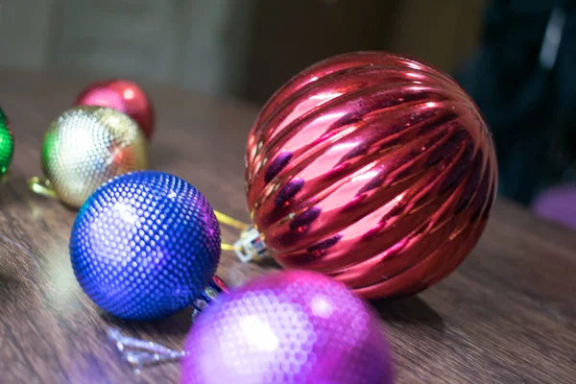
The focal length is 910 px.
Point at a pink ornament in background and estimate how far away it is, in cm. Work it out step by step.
Position in the image: (121, 101)
Endpoints: (86, 86), (153, 115)
Size in the image = √((153 − 86)² + (115 − 86)²) = 73 px
True size ≈ 2.5 cm
Depth = focal length × true size ÷ size in the image = 910 × 2.5 ÷ 73 = 31.2 cm
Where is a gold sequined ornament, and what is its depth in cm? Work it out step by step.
Position in the image: (88, 152)
Endpoints: (32, 187), (135, 123)
Size in the image = √((135 − 32)² + (187 − 123)²) = 121 px
True size ≈ 3.5 cm
Depth = focal length × true size ÷ size in the image = 910 × 3.5 ÷ 121 = 26.3 cm
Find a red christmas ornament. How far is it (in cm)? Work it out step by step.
Position in the image: (371, 173)
Endpoints: (248, 144), (493, 200)
Size in the image = √((493 − 248)² + (200 − 144)²) = 251 px
True size ≈ 6.0 cm
Depth = focal length × true size ÷ size in the image = 910 × 6.0 ÷ 251 = 21.8 cm
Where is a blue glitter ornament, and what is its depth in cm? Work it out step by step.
Position in the image: (145, 246)
Endpoints: (85, 292), (204, 198)
Size in the image = √((204 − 85)² + (292 − 198)²) = 152 px
True size ≈ 3.4 cm
Depth = focal length × true size ÷ size in the image = 910 × 3.4 ÷ 152 = 20.4 cm
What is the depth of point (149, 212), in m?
0.201
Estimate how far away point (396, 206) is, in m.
0.211
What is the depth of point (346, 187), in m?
0.211
